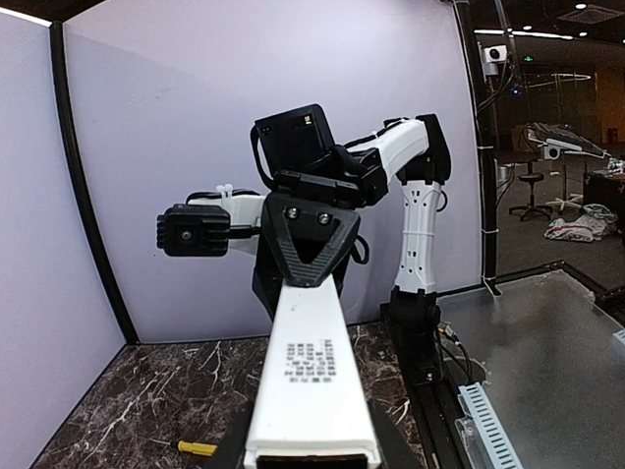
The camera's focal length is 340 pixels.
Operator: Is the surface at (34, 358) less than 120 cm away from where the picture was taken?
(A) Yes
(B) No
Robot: A
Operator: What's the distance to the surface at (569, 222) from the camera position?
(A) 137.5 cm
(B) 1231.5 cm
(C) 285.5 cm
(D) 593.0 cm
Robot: C
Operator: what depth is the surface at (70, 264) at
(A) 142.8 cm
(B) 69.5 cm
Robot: B
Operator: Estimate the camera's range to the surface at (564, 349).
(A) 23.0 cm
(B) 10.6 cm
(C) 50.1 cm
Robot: C
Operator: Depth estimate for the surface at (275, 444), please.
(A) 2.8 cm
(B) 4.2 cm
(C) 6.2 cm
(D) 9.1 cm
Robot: C
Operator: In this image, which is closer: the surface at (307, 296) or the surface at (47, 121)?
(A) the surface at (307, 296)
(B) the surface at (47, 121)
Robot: A
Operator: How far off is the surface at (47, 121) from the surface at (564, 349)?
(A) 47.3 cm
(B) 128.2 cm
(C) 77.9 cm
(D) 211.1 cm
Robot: B
